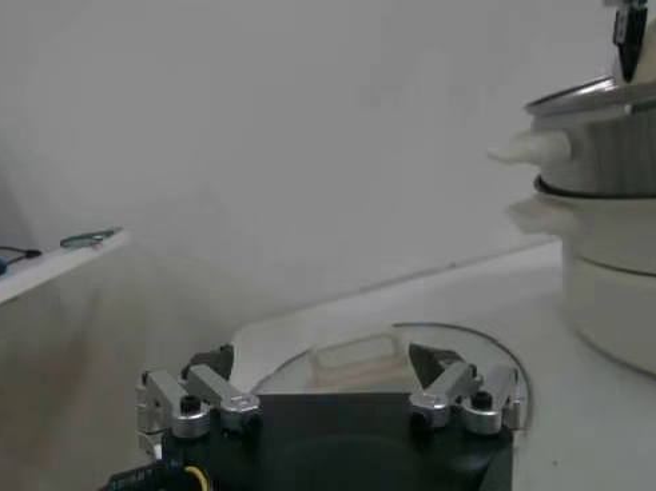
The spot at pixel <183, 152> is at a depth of 682 millimetres.
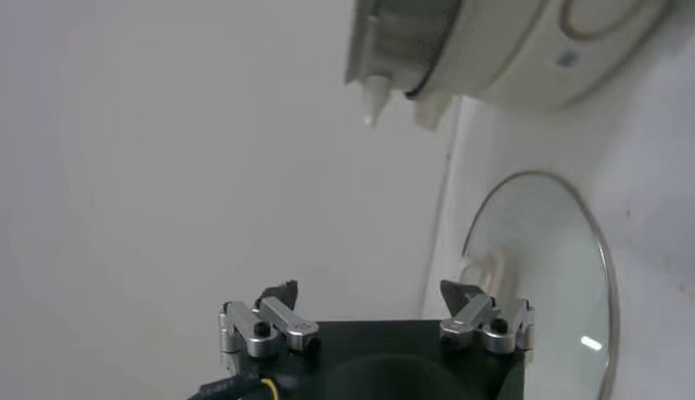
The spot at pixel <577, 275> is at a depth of 299 millimetres.
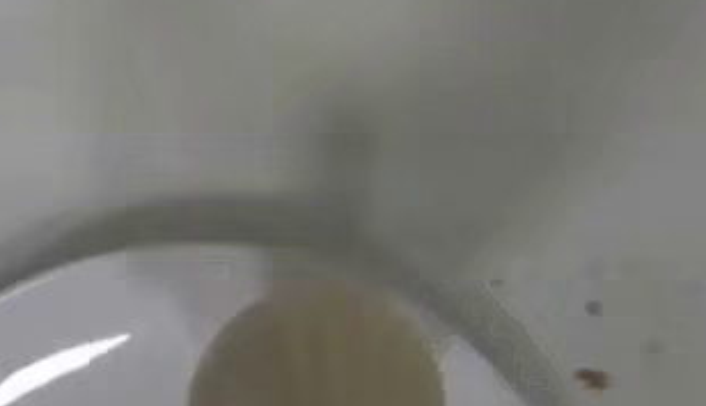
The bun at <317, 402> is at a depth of 216 millimetres.
